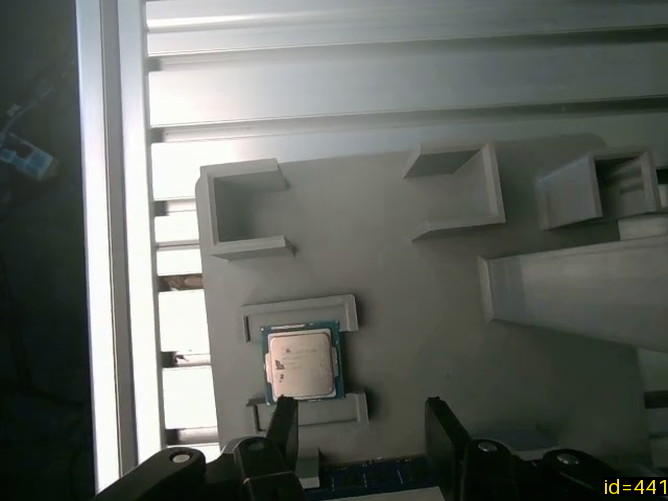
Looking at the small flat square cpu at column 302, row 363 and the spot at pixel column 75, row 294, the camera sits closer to the small flat square cpu at column 302, row 363.
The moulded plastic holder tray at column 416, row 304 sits 21.0 centimeters from the camera.
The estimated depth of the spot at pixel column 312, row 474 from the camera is 18.7 centimeters.
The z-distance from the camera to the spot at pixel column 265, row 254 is 19.7 centimeters.
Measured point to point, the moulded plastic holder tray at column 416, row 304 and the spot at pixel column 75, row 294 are 104.9 centimeters apart.
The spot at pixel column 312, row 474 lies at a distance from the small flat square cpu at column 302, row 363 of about 5.0 centimeters.
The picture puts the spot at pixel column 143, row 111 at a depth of 21.9 centimeters.
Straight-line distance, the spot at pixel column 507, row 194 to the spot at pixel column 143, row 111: 19.8 centimeters.
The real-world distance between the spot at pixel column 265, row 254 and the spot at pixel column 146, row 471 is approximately 11.7 centimeters.
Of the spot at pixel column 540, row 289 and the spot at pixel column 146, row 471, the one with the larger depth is the spot at pixel column 540, row 289.
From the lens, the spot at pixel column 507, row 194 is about 21.4 centimeters away.
